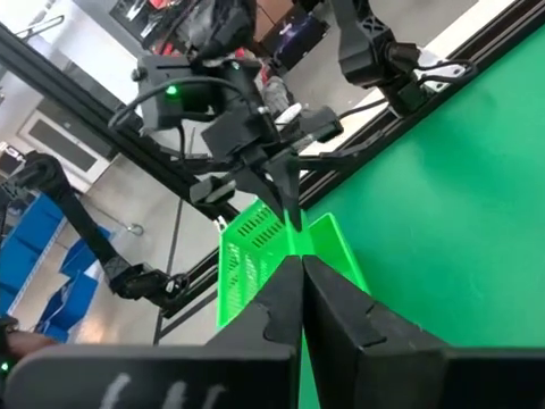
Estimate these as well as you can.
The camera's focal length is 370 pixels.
Say which is nearer to the lens: the spot at pixel (144, 253) or the spot at pixel (34, 83). Answer: Pretty sure it's the spot at pixel (34, 83).
What depth would a depth sensor at the camera report for the spot at pixel (251, 258)? Answer: Approximately 51.4 centimeters.
What's the depth to the spot at pixel (380, 81)? Answer: About 54.2 centimeters from the camera.
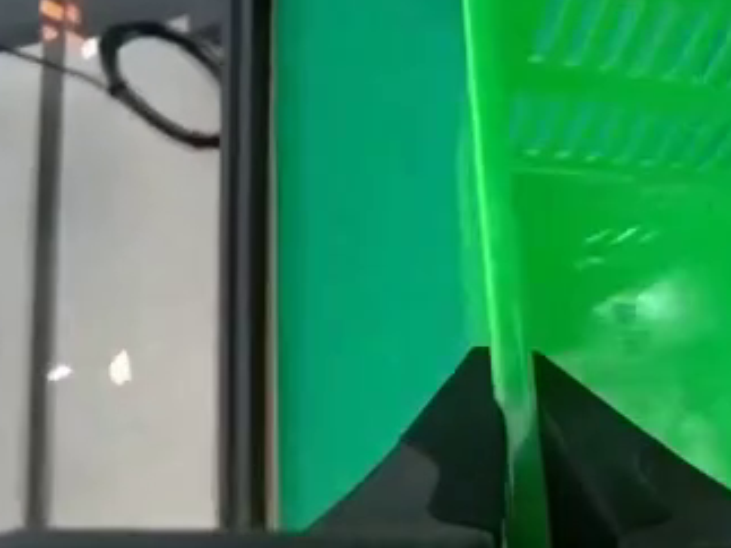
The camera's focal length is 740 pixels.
Say which is nearer to the lens: the spot at pixel (388, 7) or the spot at pixel (532, 404). Answer: Pretty sure it's the spot at pixel (532, 404).
What depth would a depth sensor at the camera report for the spot at pixel (265, 1)? Answer: Approximately 41.4 centimeters.
What's the depth to the spot at pixel (578, 198)? Answer: About 17.4 centimeters from the camera.
